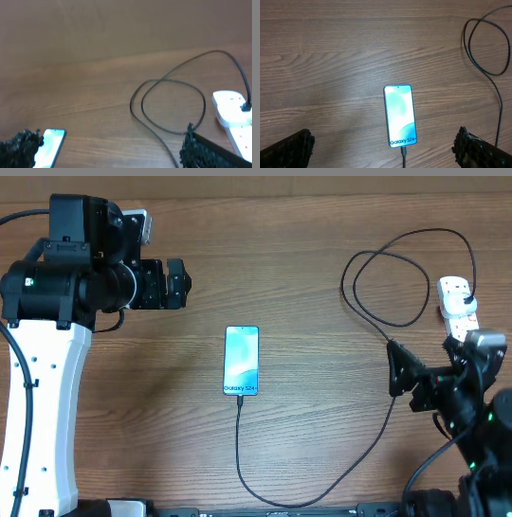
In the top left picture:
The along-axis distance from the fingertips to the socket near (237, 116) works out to 0.19 m.
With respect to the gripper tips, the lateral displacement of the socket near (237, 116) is 0.26 m right.
